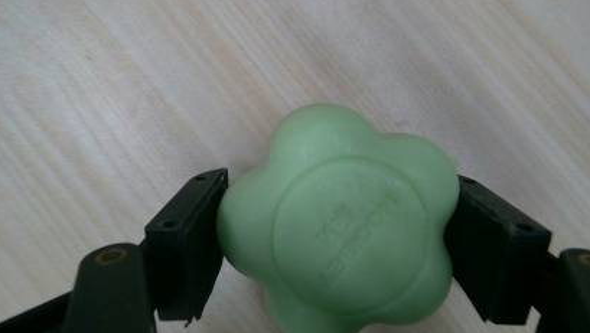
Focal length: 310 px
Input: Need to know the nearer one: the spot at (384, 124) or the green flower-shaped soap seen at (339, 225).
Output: The green flower-shaped soap seen at (339, 225)
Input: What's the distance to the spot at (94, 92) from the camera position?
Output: Around 4.3 in
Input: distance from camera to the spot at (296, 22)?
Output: Around 4.4 in
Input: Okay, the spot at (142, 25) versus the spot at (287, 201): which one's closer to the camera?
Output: The spot at (287, 201)
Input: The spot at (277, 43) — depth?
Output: Around 4.4 in
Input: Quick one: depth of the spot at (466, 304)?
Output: Around 4.5 in
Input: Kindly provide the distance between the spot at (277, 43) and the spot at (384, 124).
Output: Around 1.9 in
